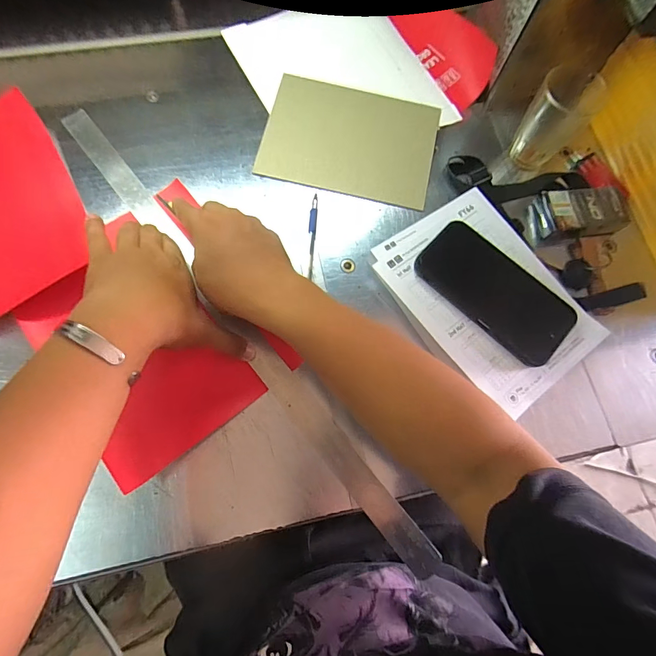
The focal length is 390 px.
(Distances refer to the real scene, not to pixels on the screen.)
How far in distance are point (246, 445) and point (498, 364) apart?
0.858 ft

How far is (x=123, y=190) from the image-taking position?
0.437 m

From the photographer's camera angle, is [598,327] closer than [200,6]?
Yes

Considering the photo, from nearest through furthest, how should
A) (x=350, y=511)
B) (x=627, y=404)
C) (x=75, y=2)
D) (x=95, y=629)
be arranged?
(x=350, y=511) < (x=627, y=404) < (x=75, y=2) < (x=95, y=629)

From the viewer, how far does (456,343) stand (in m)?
0.390

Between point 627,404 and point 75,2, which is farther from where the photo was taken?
point 75,2

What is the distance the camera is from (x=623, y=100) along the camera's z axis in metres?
0.448

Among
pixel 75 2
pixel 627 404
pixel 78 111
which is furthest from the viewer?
pixel 75 2

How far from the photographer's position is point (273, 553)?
1.489 feet

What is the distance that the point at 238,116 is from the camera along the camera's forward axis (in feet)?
1.545

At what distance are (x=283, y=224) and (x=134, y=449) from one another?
0.891 feet

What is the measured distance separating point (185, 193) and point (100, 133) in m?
0.131

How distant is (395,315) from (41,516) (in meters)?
0.327

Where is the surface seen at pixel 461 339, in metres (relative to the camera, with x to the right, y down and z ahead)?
(0.135, 0.012, 0.392)

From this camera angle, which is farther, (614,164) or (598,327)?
(614,164)

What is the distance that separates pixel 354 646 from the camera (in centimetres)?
27.0

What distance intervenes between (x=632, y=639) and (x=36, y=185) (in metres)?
0.598

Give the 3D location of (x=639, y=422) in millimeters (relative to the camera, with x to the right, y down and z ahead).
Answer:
(317, 96, 394)

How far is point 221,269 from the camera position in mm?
326

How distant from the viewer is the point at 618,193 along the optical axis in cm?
47.1

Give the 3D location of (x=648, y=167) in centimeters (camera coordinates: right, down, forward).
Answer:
(36.5, -18.3, 44.1)

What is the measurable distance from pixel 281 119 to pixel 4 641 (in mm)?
507

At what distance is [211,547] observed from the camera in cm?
35.2
